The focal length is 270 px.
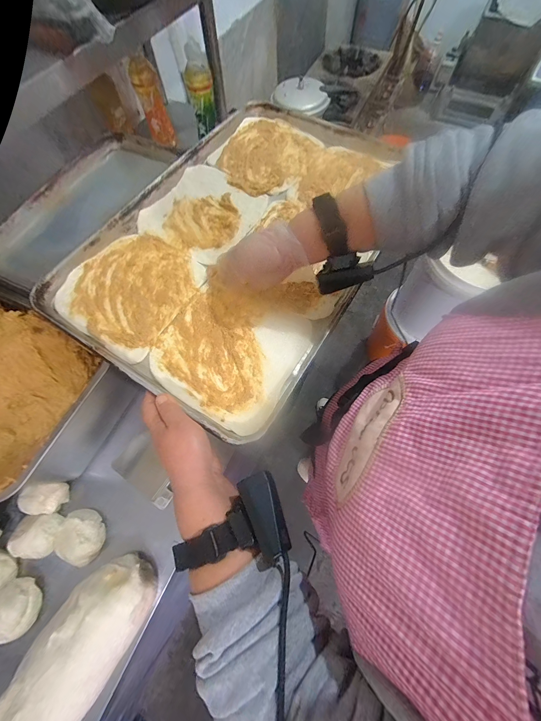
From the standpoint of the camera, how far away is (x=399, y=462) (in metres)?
0.203

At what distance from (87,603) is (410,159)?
25.65 inches

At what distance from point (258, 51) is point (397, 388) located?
2038 mm

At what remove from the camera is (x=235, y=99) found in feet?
4.273

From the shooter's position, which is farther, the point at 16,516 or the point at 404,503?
the point at 16,516

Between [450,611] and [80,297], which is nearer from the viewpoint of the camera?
[450,611]

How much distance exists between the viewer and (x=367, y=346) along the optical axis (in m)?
1.409

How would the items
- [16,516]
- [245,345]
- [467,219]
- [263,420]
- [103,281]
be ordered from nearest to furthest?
[467,219]
[263,420]
[245,345]
[103,281]
[16,516]

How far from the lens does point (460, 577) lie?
0.464 feet

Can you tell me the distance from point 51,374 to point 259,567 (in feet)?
1.384

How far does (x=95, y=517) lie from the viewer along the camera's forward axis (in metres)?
0.449

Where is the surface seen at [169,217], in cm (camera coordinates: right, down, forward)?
(-17.6, -25.0, 47.2)

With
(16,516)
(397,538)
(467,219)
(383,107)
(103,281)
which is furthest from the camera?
(383,107)

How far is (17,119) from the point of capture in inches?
27.09

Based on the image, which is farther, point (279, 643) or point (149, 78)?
point (149, 78)

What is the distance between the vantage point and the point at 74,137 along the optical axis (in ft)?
2.566

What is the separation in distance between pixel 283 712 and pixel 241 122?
0.844 metres

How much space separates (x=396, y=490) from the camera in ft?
0.636

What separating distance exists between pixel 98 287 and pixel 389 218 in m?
0.418

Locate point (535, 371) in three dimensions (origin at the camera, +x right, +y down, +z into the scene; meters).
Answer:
(0.163, 0.007, 0.167)

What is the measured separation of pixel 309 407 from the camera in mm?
1307

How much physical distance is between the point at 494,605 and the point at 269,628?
165 mm

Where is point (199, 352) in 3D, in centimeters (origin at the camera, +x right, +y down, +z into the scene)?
(-9.8, -1.1, 37.4)
